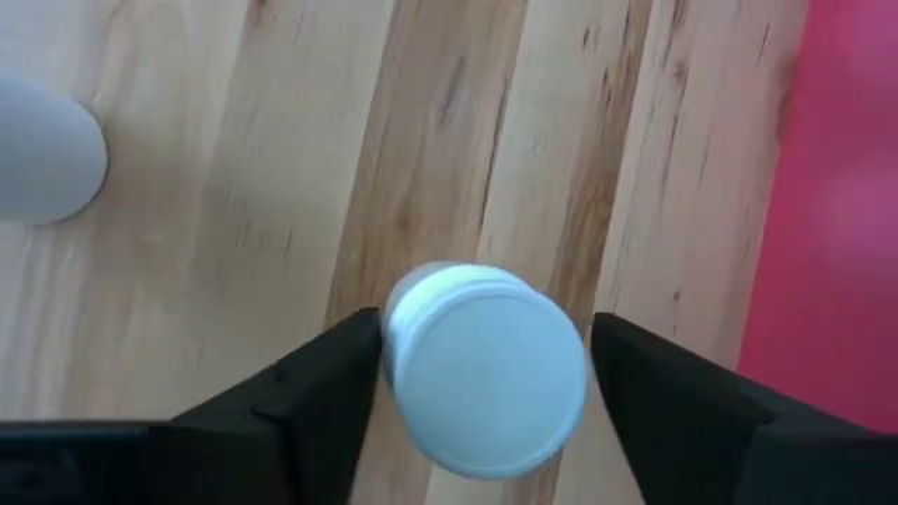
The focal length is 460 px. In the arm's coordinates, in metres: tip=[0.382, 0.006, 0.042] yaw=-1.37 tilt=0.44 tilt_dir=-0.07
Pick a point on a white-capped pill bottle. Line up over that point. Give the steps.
White-capped pill bottle: pixel (483, 368)
Going straight down, the gripper lands at: (494, 335)
Error right in the picture: about -0.008 m
Error up in the picture: about -0.004 m
Picture right, in the arm's axes = (cos(yaw), sin(yaw)) = (cos(-1.37), sin(-1.37)) = (0.199, -0.980)
Picture up, in the arm's axes = (-sin(yaw), cos(yaw)) = (0.980, 0.199)
Move = error right * picture right + error up * picture up = -0.008 * (0.199, -0.980) + (-0.004) * (0.980, 0.199) = (-0.006, 0.007) m
Target = tip + move = (0.382, 0.006) + (-0.006, 0.007) = (0.376, 0.013) m
Length of the move = sqrt((-0.006)^2 + 0.007^2) = 0.009 m
Lined up before the move (within 0.02 m)? 0.009 < 0.02, so yes
